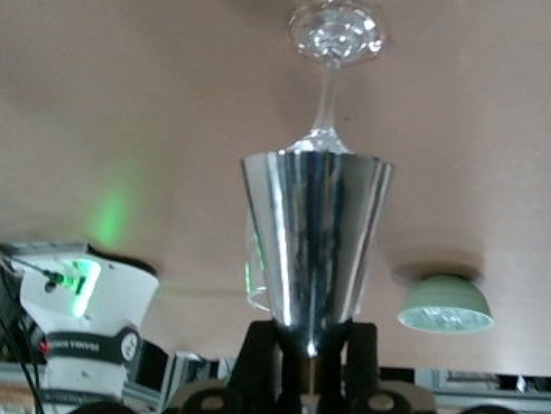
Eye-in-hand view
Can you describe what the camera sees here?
A shiny, tapered metal vessel is in the middle of the view, just above the dark fingers of a gripper, with a clear stemmed glass showing above its rim. A pale green bowl is off to the right on a plain pinkish-beige surface. On the left is part of a white robot arm with a bright green light and some black cables.

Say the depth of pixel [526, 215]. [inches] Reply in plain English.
Somewhere near 25 inches.

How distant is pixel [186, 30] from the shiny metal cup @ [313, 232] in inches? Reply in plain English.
Close to 13 inches.

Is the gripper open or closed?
Open, with its fingers apart

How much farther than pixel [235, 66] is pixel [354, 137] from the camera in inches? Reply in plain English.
By about 3 inches.

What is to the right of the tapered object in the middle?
A pale green bowl is to the right of it.

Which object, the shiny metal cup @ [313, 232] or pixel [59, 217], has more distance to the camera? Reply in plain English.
Pixel [59, 217], by depth.

